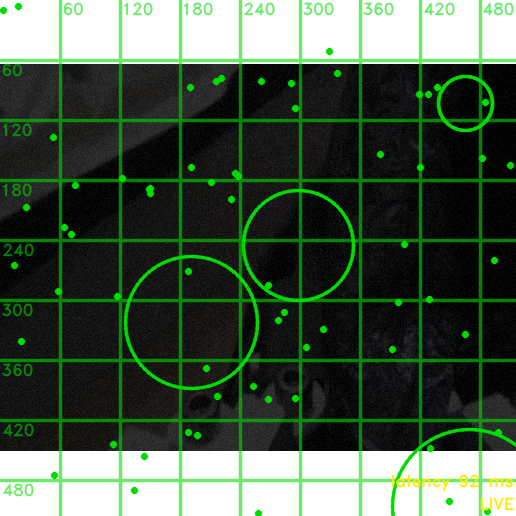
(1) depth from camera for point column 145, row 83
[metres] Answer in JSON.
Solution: {"result_m": 0.374}
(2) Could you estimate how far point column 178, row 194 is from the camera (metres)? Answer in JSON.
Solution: {"result_m": 0.551}
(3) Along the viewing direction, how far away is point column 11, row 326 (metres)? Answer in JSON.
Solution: {"result_m": 0.484}
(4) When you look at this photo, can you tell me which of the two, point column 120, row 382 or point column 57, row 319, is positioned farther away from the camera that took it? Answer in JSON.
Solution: {"result": "point column 120, row 382"}
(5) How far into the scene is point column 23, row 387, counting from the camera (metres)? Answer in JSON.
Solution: {"result_m": 0.524}
